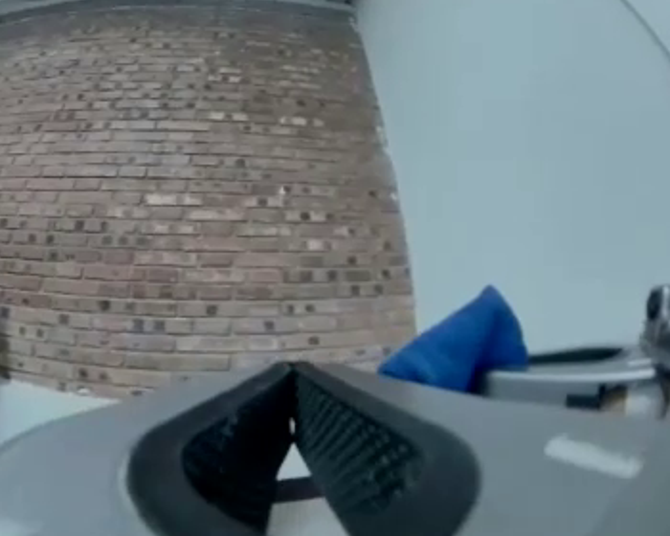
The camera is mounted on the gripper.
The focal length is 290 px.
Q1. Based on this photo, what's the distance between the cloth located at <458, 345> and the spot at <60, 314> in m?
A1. 1.129 meters

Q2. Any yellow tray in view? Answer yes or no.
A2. no

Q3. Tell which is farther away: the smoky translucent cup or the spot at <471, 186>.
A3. I don't see any smoky translucent cup in this image.

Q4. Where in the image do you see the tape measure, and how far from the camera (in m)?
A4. I can't find the tape measure in this picture.

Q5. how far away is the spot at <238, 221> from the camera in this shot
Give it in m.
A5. 0.992 meters

